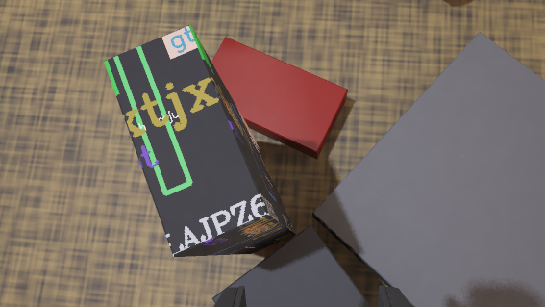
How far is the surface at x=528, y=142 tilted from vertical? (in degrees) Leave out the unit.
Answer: 90
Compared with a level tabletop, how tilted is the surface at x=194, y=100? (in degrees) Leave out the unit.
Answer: 0
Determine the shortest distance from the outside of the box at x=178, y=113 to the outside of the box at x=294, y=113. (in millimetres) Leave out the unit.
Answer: 7
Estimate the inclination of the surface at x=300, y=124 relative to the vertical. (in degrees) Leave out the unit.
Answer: 90
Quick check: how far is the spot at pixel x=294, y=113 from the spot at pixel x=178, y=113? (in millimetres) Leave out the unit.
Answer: 162
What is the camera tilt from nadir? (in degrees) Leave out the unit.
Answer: 16
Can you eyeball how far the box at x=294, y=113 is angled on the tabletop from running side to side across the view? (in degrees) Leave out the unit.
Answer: 27
